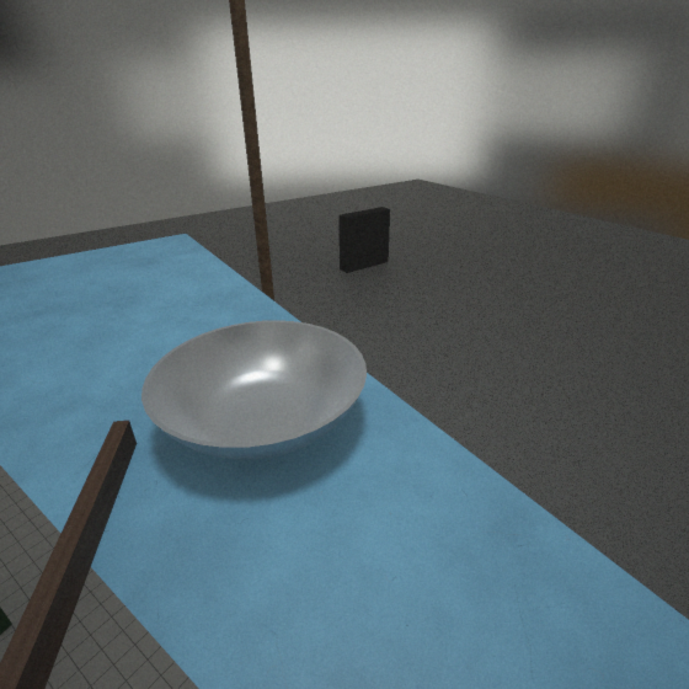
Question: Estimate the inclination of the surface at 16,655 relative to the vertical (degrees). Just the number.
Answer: 90

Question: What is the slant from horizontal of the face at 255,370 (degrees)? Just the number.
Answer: 37

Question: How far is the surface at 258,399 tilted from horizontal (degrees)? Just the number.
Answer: 0

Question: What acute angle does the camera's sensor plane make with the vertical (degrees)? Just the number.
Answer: 31

